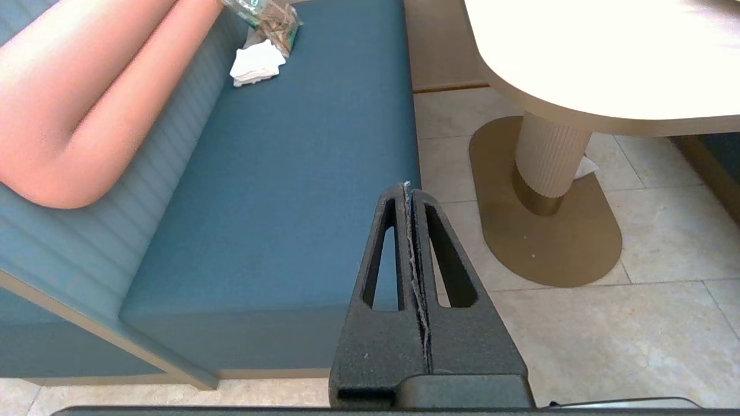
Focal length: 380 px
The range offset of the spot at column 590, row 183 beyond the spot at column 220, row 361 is 0.293 m.
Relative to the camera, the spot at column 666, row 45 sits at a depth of 0.390 m.
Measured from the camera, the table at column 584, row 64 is 0.394 m away.
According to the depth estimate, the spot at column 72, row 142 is 0.548 m from the camera.
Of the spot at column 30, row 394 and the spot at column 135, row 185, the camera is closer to the spot at column 135, row 185.
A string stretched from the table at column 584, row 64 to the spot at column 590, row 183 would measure 0.862 m.
